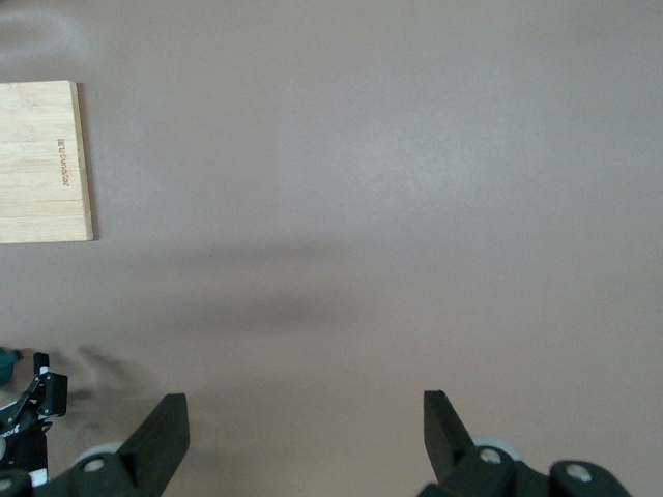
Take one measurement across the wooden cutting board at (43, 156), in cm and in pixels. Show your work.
Physical size ~ 23.6 cm
Endpoints: (41, 82), (46, 242)
Apparent size = sqrt((46 - 41)**2 + (242 - 82)**2) = 160 px
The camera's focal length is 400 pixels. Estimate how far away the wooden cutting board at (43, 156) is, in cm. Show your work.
Depth = focal length * physical size / apparent size = 400 * 23.6 / 160 = 59.0 cm
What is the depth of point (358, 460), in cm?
65.7
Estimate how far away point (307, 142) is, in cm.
59.5
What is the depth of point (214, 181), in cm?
60.9
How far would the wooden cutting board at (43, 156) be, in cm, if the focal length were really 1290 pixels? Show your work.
Depth = focal length * physical size / apparent size = 1290 * 23.6 / 160 = 190.3 cm
